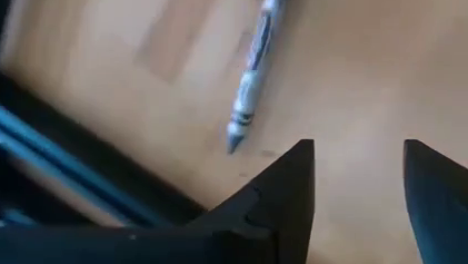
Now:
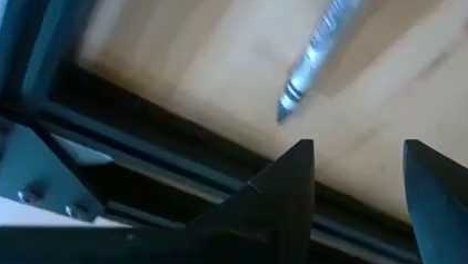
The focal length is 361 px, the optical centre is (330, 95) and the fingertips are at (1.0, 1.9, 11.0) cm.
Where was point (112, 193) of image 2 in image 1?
[2, 189]
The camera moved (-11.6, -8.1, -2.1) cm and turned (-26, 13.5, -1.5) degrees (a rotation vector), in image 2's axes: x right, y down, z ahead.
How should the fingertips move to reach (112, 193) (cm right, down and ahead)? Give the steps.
In image 1: (2, 189)
Lens distortion: small
With the camera's turn undone = (2, 189) rotated by (26, -13.5, 1.5) degrees = (-194, 12)
Disparity in x = -194 − 112 = -306 px
Pixels from centre = -194 − 330 = -524 px
Depth = (focal length × move right − pixels from centre × move ahead) ÷ disparity = (361 × (-11.6) − (-524) × (-2.1)) ÷ (-306) = (-4187.6 − 1100.4) ÷ (-306) = -5288 ÷ (-306) = 17.3 cm
Right of the camera = (x − centre x) × depth ÷ focal length = (112 − 330) × 17.3 ÷ 361 = -10.4 cm
Down from the camera = (y − centre y) × depth ÷ focal length = (193 − 95) × 17.3 ÷ 361 = 4.7 cm
From the fingertips = (right, down, depth) − fingertips = (-10.4, 4.7, 17.3) − (1.0, 1.9, 11.0) = (-11.4, 2.8, 6.3) cm
Would the fingertips close on that exact spot? no
